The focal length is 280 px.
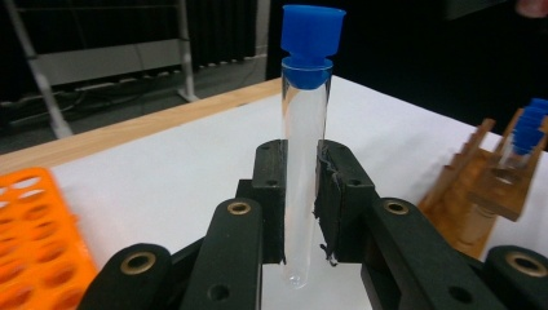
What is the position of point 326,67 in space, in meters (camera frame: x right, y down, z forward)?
(0.012, -0.021, 0.066)

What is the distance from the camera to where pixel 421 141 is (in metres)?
0.445

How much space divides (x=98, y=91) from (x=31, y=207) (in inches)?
79.60

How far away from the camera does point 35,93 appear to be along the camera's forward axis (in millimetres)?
1709

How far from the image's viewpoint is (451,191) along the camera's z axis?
12.23 inches

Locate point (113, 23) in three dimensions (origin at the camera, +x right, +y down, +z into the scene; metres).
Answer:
(-0.967, -0.791, 1.671)

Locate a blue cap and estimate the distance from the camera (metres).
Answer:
[312, 40], 0.061 metres

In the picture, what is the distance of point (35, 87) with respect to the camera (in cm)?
169.6

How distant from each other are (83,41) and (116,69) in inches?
11.03

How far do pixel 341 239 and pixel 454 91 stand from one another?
0.969 metres

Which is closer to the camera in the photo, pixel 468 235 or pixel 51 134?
pixel 468 235

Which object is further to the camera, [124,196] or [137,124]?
[137,124]

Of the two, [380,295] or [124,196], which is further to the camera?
[124,196]

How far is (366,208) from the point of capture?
0.248ft

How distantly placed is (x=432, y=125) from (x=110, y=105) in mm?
1843

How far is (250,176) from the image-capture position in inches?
13.34

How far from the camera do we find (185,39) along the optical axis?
1.657m

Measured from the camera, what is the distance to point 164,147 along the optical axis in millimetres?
372

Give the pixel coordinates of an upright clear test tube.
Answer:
(304, 160)
